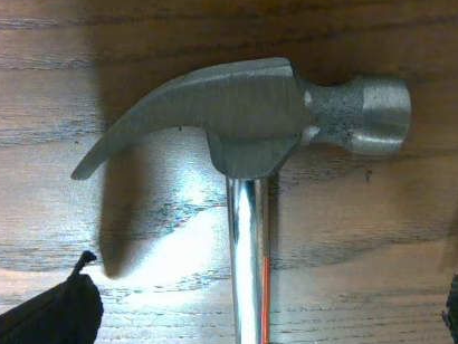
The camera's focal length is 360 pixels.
Please report the up or down distance, in the wrist camera image, between the gripper's pointing line and the hammer. Roughly is fine. Answer: up 2 in
From where this photo was taken, how far away is the hammer? Roughly is fine. Answer: about 3 in
